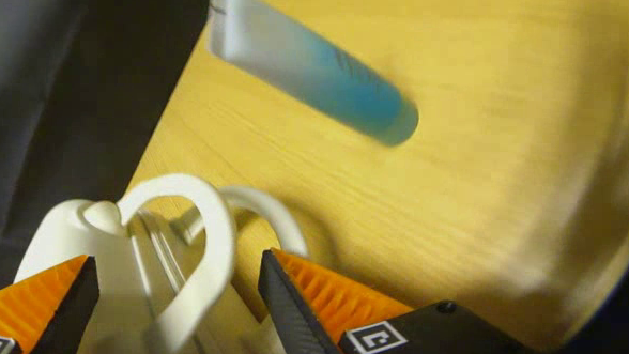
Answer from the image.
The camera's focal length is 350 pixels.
foreground pick, point (438, 20) vs point (262, 93):
Point (438, 20).
point (412, 139) distance from point (262, 93):
17.8 centimetres.
depth order point (393, 272) vs point (300, 332) - farther:
Point (393, 272).
far object point (412, 139) vs point (210, 128):
Point (210, 128).
camera range to point (2, 41):
26.5 centimetres.
point (210, 128) / point (300, 332) distance:
31.9 centimetres.
